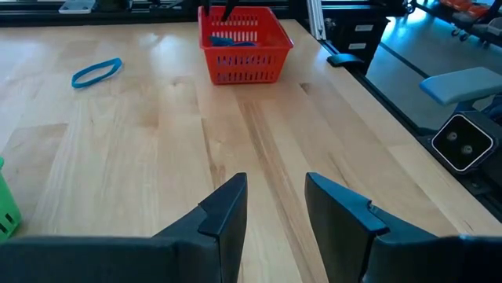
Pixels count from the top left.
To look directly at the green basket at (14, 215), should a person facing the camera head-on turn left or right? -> right
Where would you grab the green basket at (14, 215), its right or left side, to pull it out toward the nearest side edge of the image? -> left
